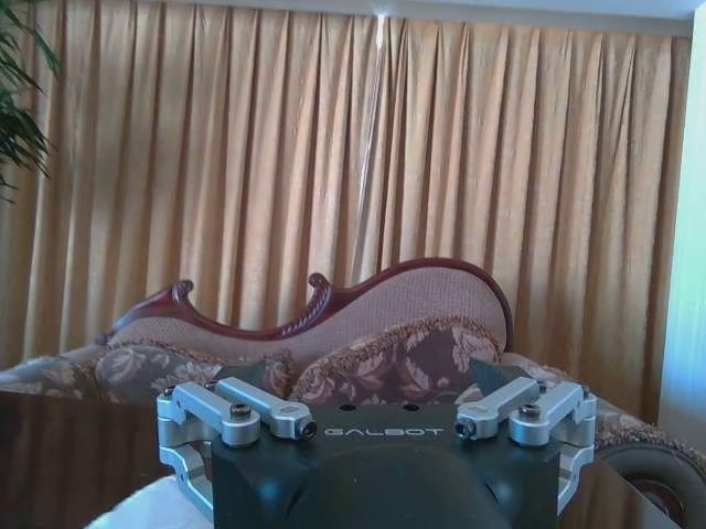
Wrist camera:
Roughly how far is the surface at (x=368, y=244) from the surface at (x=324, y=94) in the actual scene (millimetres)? 840 millimetres
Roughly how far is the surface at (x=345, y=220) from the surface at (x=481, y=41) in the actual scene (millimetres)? 1223 millimetres
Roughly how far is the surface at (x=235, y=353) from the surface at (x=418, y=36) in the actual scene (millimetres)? 1898 millimetres
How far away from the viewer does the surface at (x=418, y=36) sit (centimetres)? 232.4 centimetres
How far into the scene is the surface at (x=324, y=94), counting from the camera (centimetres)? 230.8 centimetres
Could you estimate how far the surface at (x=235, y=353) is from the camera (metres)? 1.680 metres
